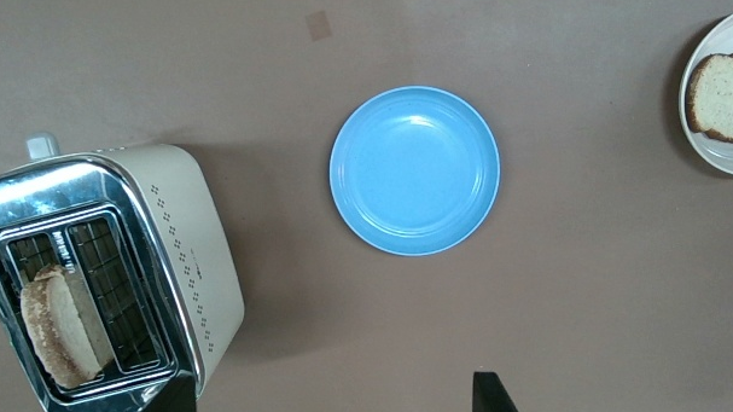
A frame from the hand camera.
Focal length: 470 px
Where is the blue plate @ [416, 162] vertically relative to where my hand is pointing, in the wrist camera image? Tell me briefly. A correction of 0.080 metres up.
need to line the fingers up with the toaster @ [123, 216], which way, left or right? Tell me briefly. Left!
how far ahead along the gripper direction is the blue plate
Tell me briefly. Roughly 0.403 metres ahead of the tips.
find the forward offset of the toaster from the fingertips along the gripper's axis
Answer in a sentence. It's 0.229 metres.
side-to-side offset of the blue plate from fingertips
Answer in a sentence. It comes to 0.067 metres to the right.
